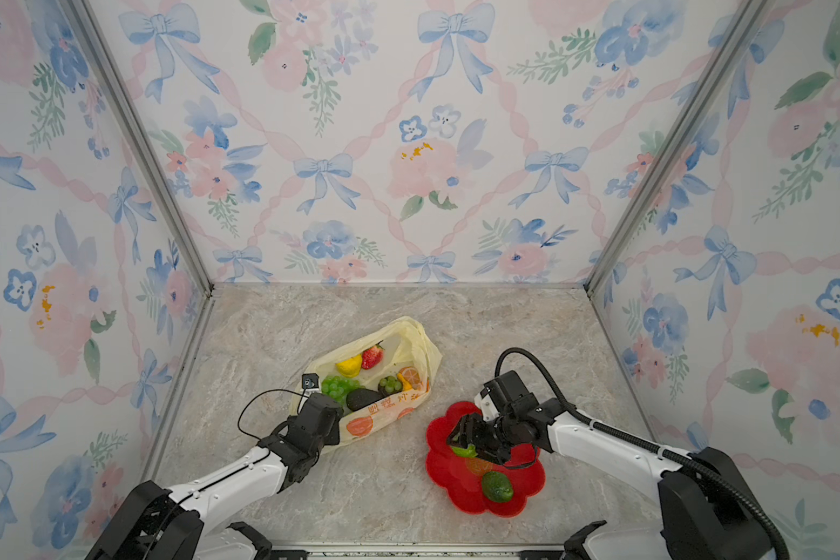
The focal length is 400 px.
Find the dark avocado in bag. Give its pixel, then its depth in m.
(357, 398), 0.935 m
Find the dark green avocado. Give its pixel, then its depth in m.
(495, 484), 0.802 m
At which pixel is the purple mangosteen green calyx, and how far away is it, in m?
(389, 385), 0.949 m
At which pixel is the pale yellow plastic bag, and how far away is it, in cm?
(373, 381), 101.8 cm
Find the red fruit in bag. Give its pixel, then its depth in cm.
(371, 357), 102.0 cm
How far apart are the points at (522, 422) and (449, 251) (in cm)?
64.0
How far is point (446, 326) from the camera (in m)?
1.137
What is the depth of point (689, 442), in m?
0.881
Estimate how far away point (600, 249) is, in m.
1.161
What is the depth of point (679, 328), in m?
0.909
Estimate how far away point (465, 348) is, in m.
1.087
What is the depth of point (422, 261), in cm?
120.7
